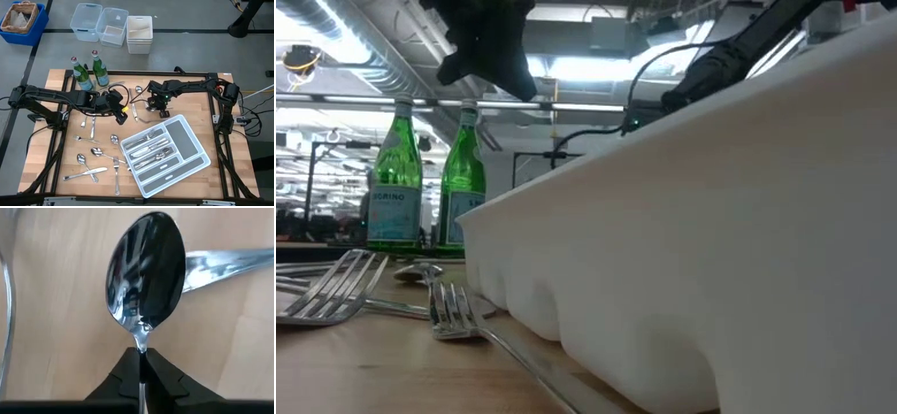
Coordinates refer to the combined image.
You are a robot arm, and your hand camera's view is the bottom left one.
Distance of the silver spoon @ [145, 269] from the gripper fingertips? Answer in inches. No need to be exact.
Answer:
Looks like 2 in.
